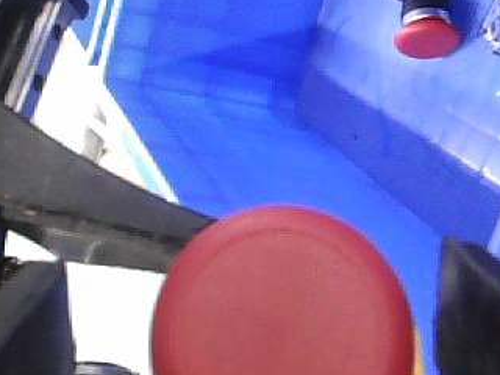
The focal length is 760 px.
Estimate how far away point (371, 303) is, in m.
0.106
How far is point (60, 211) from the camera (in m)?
0.164
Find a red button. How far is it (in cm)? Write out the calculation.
Location: (282, 325)
Opposite edges: (152, 344), (413, 344)
Size in the image = 413 - 152 = 261 px
Physical size ≈ 3.6 cm
Depth = focal length * physical size / size in the image = 760 * 3.6 / 261 = 10.5 cm
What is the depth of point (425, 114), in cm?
46.4
